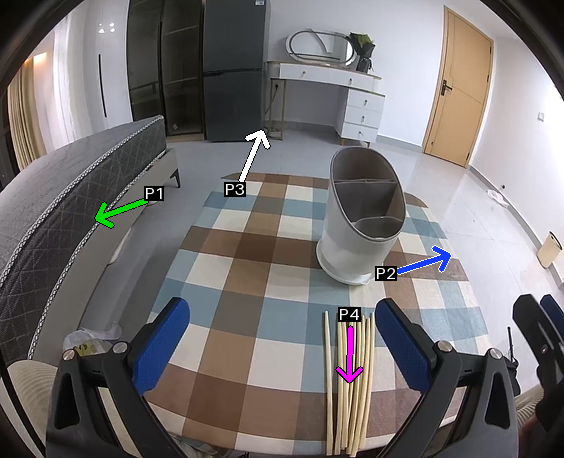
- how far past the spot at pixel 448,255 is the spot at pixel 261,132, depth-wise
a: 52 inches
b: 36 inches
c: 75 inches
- a
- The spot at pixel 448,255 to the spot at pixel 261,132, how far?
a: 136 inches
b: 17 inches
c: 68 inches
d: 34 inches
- c
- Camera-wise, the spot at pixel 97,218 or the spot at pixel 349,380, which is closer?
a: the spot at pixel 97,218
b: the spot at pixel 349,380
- b
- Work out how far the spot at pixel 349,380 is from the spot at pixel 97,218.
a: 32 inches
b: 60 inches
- a
